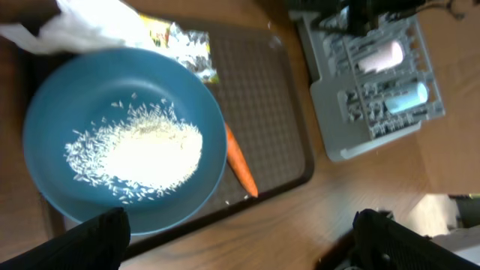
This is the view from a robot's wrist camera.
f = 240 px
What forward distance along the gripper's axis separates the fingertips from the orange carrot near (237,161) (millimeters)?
232 mm

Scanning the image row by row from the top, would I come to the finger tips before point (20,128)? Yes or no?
no

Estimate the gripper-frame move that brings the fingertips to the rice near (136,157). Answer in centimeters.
left: 12.7 cm, then down: 8.0 cm, then forward: 18.0 cm

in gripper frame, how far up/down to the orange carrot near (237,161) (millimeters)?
down: 118 mm

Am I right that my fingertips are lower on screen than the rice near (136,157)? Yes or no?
yes

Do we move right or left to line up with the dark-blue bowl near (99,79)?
left

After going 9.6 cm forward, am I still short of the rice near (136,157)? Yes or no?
yes

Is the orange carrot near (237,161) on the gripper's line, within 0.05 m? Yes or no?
no

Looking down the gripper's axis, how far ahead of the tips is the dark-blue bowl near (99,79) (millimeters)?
201 mm

